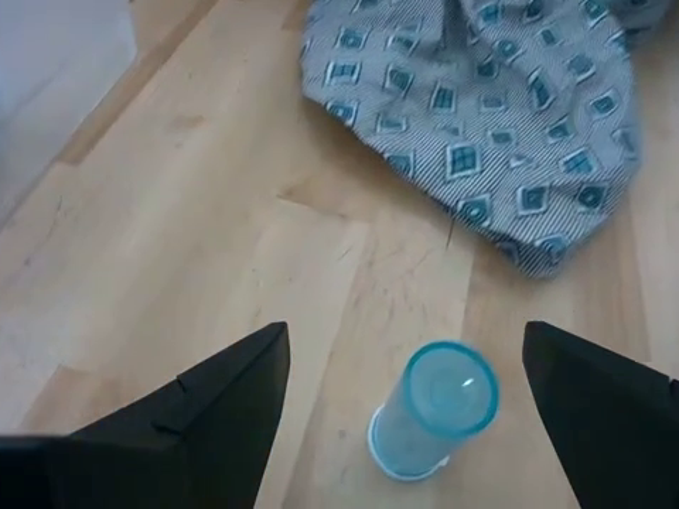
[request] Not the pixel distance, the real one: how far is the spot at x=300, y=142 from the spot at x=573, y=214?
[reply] Approximately 128 millimeters
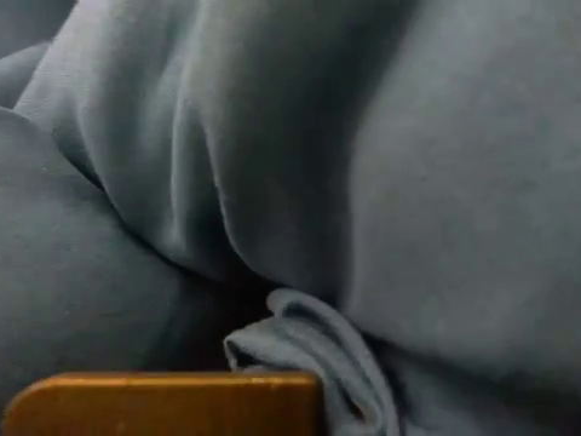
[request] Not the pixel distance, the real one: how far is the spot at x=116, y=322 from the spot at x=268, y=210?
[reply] Approximately 49 millimeters
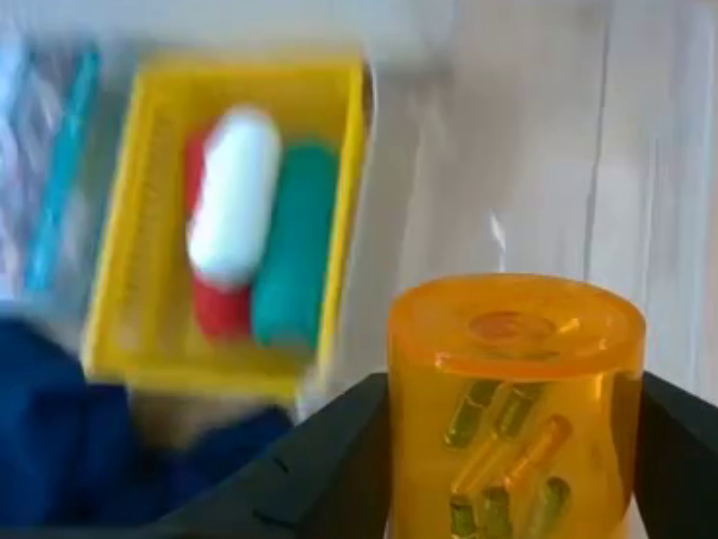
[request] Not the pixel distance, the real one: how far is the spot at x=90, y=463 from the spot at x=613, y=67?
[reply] Approximately 301 millimeters
